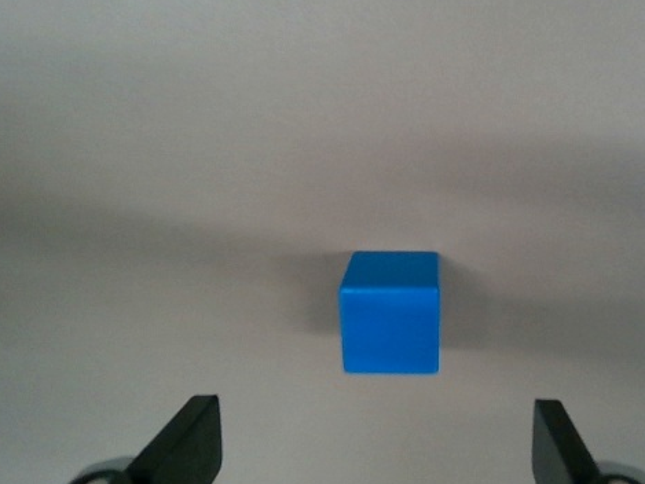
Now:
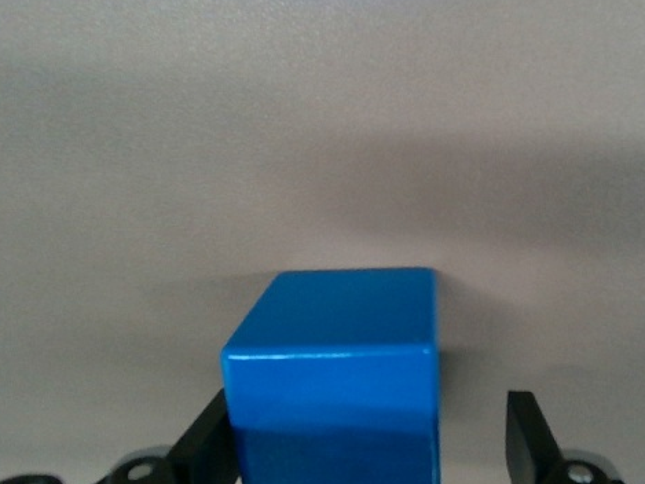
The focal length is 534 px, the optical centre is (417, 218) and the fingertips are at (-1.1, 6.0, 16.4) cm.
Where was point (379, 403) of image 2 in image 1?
[412, 315]
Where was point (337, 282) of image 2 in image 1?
[387, 258]
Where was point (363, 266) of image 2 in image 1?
[400, 249]
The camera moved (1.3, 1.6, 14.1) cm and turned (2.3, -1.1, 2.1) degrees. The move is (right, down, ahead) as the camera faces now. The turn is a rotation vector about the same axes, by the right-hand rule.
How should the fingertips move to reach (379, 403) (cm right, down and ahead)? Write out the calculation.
Same point in image 1: (412, 315)
Lens distortion: small
Without the rotation = (412, 315) rotated by (-2.3, 1.1, -2.1) degrees = (426, 337)
Parallax in y = 337 - 403 = -66 px
Pixels from centre = 337 - 218 = 119 px
Depth = (focal length * move down - pixels from centre * move ahead) / parallax = (534 * 1.6 - 119 * 14.1) / (-66) = (854.4 - 1677.9) / (-66) = -823.5 / (-66) = 12.5 cm
Right of the camera = (x - centre x) * depth / focal length = (379 - 417) * 12.5 / 534 = -0.9 cm
Down from the camera = (y - centre y) * depth / focal length = (403 - 218) * 12.5 / 534 = 4.3 cm
From the fingertips = (right, down, depth) - fingertips = (-0.9, 4.3, 12.5) - (-1.1, 6.0, 16.4) = (0.2, -1.7, -3.9) cm
Between the fingers? no
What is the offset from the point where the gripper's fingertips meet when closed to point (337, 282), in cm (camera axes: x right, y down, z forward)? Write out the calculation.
Same point in image 1: (387, 258)
Lens distortion: small
Without the rotation = (387, 258) rotated by (-2.3, 1.1, -2.1) degrees = (399, 280)
Parallax in x = 399 - 337 = 62 px
Pixels from centre = 399 - 417 = -18 px
Depth = (focal length * move right - pixels from centre * move ahead) / parallax = (534 * 1.3 - (-18) * 14.1) / 62 = (694.2 - (-253.8)) / 62 = 948 / 62 = 15.3 cm
Right of the camera = (x - centre x) * depth / focal length = (337 - 417) * 15.3 / 534 = -2.3 cm
Down from the camera = (y - centre y) * depth / focal length = (282 - 218) * 15.3 / 534 = 1.8 cm
From the fingertips = (right, down, depth) - fingertips = (-2.3, 1.8, 15.3) - (-1.1, 6.0, 16.4) = (-1.2, -4.2, -1.1) cm
Between the fingers? no
